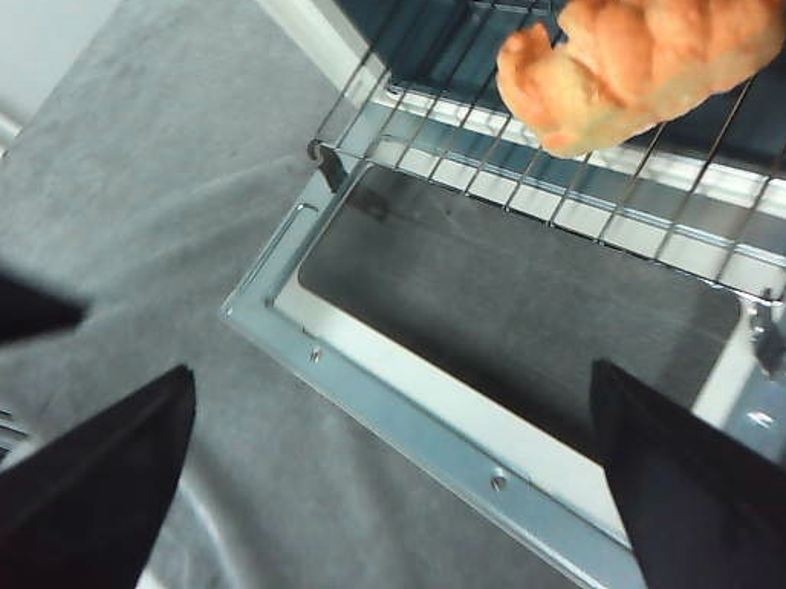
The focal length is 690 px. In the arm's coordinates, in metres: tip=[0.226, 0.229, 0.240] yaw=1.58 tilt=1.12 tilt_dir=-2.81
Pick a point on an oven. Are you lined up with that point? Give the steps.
Oven: pixel (445, 282)
Spot straight below the gripper: (685, 584)
Offset right in the image ~ -0.090 m
Offset up in the image ~ 0.157 m
Image right, in the arm's axes = (cos(yaw), sin(yaw)) = (cos(1.58), sin(1.58)) = (-0.009, 1.000)
Image up, in the arm's axes = (-sin(yaw), cos(yaw)) = (-1.000, -0.009)
Move = offset right * image right + offset up * image up = -0.090 * (-0.009, 1.000) + 0.157 * (-1.000, -0.009) = (-0.156, -0.091) m
Target = tip + move = (0.226, 0.229) + (-0.156, -0.091) = (0.070, 0.138) m
Length of the move = sqrt((-0.156)**2 + (-0.091)**2) = 0.181 m
Lined up (within 0.02 m)? 0.181 >= 0.02, so no
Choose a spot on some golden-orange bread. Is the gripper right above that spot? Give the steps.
Golden-orange bread: pixel (693, 22)
Spot straight below the gripper: (685, 584)
Offset right in the image ~ 0.069 m
Offset up in the image ~ 0.151 m
Image right, in the arm's axes = (cos(yaw), sin(yaw)) = (cos(1.58), sin(1.58)) = (-0.009, 1.000)
Image up, in the arm's axes = (-sin(yaw), cos(yaw)) = (-1.000, -0.009)
Move = offset right * image right + offset up * image up = 0.069 * (-0.009, 1.000) + 0.151 * (-1.000, -0.009) = (-0.152, 0.068) m
Target = tip + move = (0.226, 0.229) + (-0.152, 0.068) = (0.074, 0.297) m
Length of the move = sqrt((-0.152)**2 + 0.068**2) = 0.167 m
Lined up (within 0.02 m)? 0.167 >= 0.02, so no
